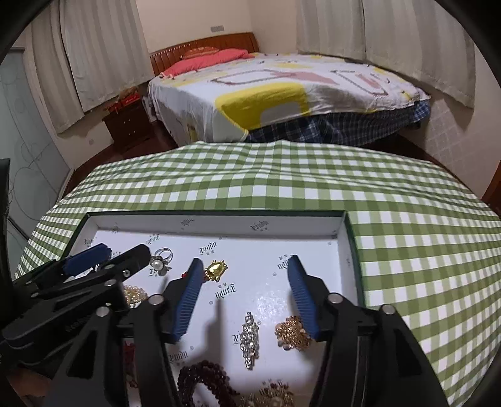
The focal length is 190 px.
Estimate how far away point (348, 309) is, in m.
0.067
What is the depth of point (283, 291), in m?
0.148
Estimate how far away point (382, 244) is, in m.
0.156
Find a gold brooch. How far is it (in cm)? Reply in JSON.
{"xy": [216, 269], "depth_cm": 16.9}
